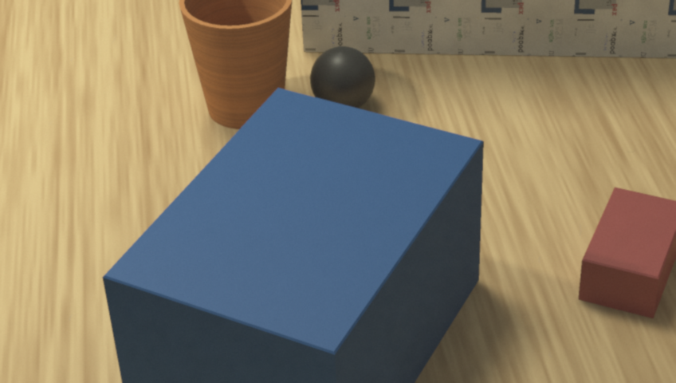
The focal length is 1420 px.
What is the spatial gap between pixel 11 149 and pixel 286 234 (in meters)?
0.279

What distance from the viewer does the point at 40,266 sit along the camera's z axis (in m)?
0.768

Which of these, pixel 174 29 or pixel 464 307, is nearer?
pixel 464 307

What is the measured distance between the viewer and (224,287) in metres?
0.613

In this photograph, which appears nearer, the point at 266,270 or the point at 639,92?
the point at 266,270

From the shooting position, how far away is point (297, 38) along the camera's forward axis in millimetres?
939

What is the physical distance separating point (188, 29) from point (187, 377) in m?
0.260

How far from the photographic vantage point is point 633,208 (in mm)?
744

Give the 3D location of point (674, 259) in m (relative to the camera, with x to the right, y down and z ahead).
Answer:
(0.178, 0.036, 0.750)

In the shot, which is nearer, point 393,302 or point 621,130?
point 393,302

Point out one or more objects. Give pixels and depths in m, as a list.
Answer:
- cup (237, 53): 0.818 m
- ball (343, 76): 0.844 m

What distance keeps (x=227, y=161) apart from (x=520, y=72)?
0.919 feet

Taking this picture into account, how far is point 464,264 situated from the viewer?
0.714m

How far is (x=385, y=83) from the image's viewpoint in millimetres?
894

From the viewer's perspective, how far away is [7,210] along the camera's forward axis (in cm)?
80.7

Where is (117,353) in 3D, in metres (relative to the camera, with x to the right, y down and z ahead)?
(-0.101, 0.074, 0.650)

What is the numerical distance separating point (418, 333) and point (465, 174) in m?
0.078

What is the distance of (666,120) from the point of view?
852 mm
